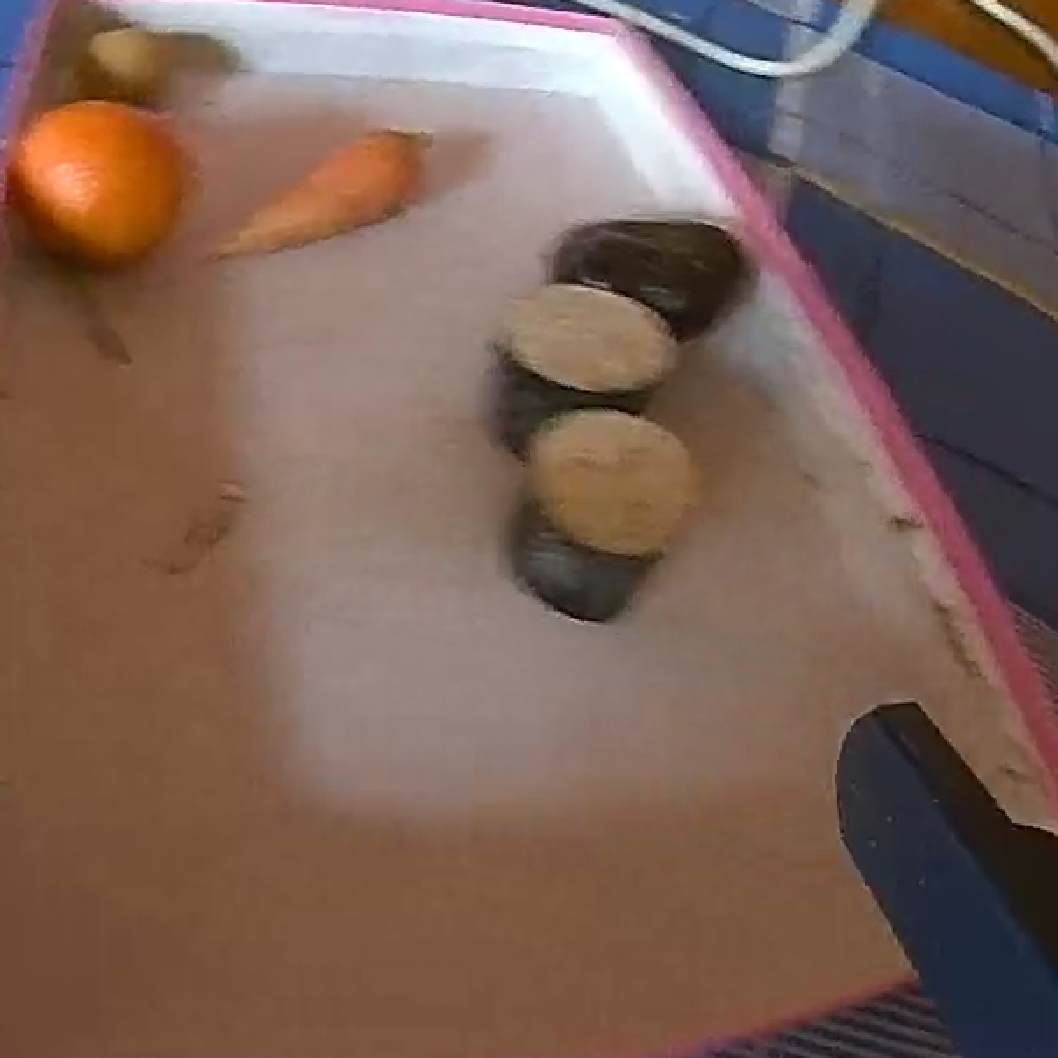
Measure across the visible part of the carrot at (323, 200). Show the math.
Physical span ≈ 5.9 cm
Edge pixels: (221, 249), (426, 153)
Span in pixels = √((426 - 221)² + (249 - 153)²) = 226 px
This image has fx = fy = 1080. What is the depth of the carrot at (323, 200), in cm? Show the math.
Depth = focal length × physical span / span in pixels = 1080 × 5.9 / 226 = 28.2 cm
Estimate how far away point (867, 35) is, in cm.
46.8
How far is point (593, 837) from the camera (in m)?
0.168
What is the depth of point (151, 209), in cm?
22.9
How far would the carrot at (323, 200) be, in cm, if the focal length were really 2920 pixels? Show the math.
Depth = focal length × physical span / span in pixels = 2920 × 5.9 / 226 = 76.2 cm
